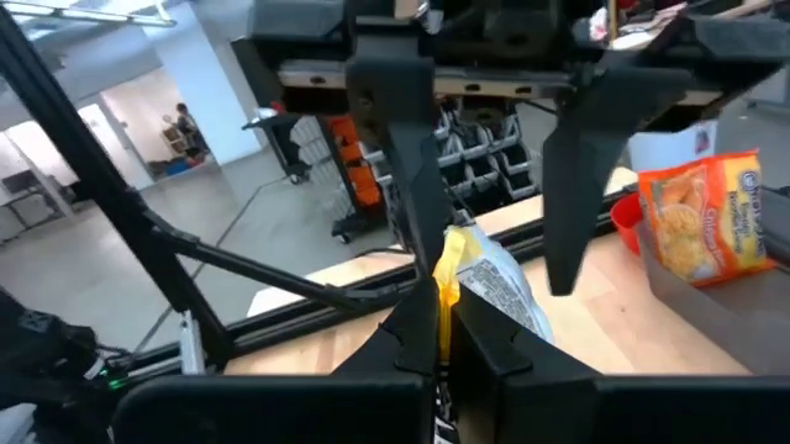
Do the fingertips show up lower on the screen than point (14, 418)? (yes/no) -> No
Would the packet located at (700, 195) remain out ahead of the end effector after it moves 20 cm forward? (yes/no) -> Yes
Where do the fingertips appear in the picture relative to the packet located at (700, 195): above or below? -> Below
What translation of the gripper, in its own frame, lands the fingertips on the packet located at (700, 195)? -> Right: 0.299 m; down: 0.058 m; forward: 0.294 m
